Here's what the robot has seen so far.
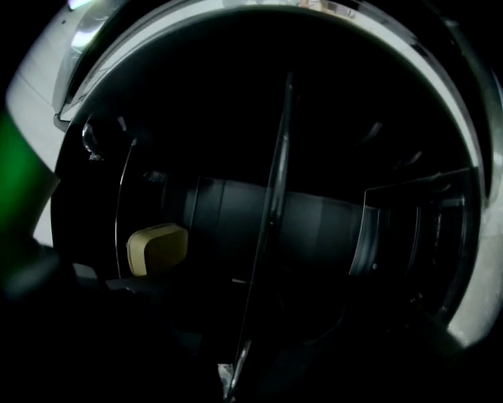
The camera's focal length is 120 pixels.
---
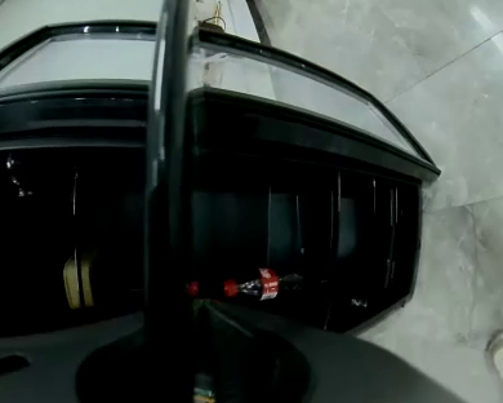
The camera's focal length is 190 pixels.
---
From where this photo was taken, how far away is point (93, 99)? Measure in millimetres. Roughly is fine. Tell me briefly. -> About 126 mm from the camera.
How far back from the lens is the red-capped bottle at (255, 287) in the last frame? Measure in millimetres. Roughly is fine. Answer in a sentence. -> That's 361 mm.
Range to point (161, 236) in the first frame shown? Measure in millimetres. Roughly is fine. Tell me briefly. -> Somewhere near 212 mm.
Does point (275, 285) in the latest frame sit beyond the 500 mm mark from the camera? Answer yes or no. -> no
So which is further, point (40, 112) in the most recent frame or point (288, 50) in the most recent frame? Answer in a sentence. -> Point (288, 50) in the most recent frame is deeper.
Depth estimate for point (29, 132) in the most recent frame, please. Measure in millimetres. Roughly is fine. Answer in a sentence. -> Point (29, 132) in the most recent frame sits about 117 mm away.
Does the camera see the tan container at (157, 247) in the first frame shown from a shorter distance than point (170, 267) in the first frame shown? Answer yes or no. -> yes
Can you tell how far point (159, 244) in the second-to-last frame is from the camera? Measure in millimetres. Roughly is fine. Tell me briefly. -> Approximately 207 mm.
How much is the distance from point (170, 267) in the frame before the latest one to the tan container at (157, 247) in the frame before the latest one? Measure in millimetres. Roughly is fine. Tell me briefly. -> Around 74 mm, point to point.
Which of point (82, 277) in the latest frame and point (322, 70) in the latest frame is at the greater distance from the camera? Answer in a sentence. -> My answer is point (322, 70) in the latest frame.
